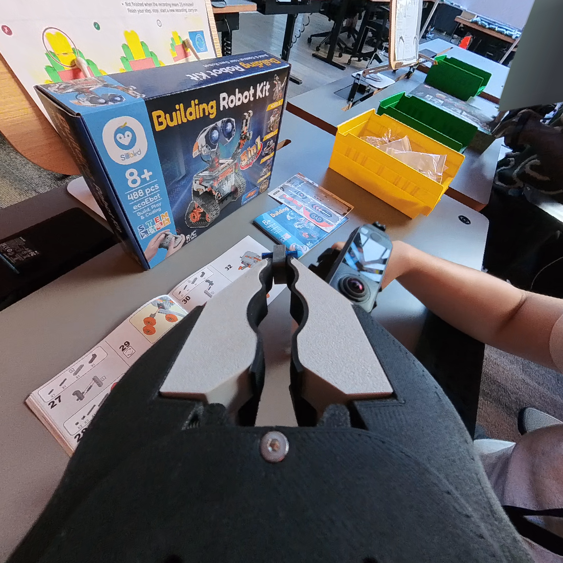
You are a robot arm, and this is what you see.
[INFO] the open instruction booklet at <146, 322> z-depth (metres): 0.316
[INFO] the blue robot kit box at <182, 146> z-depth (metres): 0.288
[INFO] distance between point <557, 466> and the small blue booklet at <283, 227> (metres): 0.488
